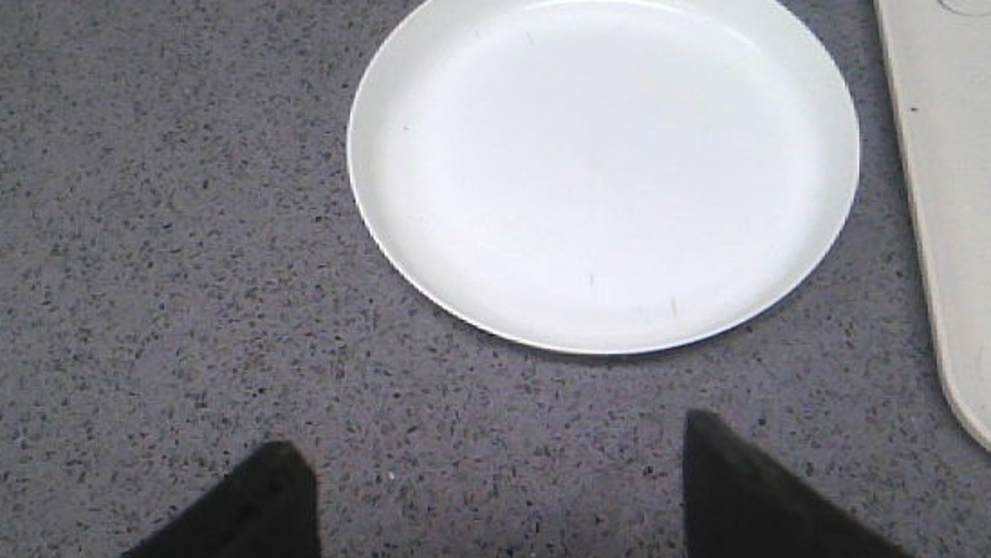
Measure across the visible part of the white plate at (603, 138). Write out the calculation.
True size ≈ 18.3 cm
Opposite edges: (349, 150), (858, 150)
Apparent size = 858 - 349 = 509 px
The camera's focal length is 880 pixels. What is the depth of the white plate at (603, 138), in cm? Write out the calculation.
Distance from the camera = focal length · true size / apparent size = 880 · 18.3 / 509 = 31.6 cm
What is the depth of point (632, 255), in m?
0.317
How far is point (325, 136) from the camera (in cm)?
35.7
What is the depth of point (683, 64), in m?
0.360
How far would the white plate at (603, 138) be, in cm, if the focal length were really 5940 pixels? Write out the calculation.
Distance from the camera = focal length · true size / apparent size = 5940 · 18.3 / 509 = 213.6 cm
